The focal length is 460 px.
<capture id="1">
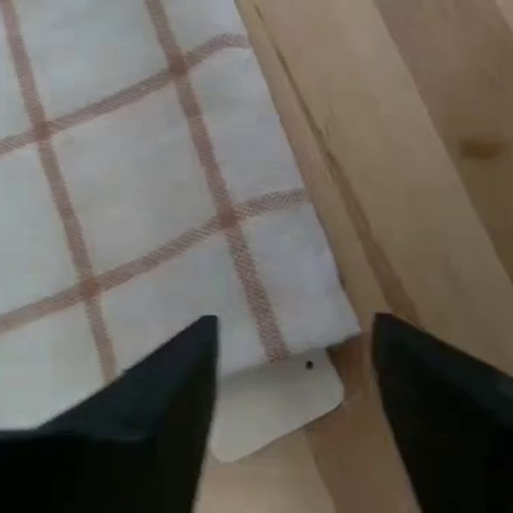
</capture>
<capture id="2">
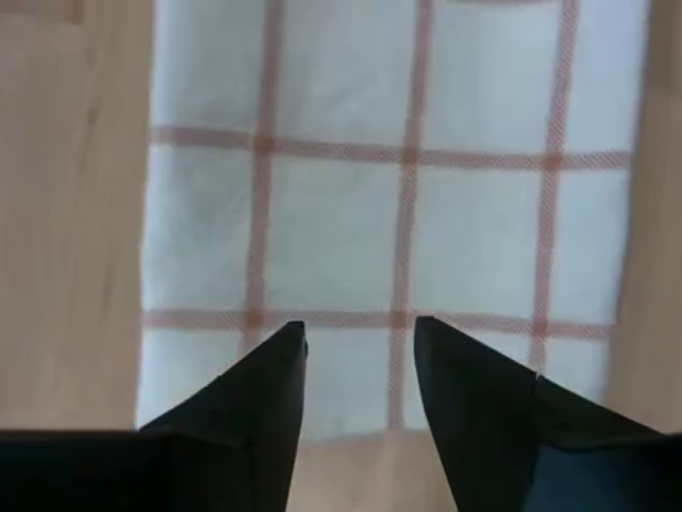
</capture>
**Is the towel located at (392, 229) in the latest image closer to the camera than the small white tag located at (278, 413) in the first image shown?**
Nope.

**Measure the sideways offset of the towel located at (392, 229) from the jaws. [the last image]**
Right 1.7 cm.

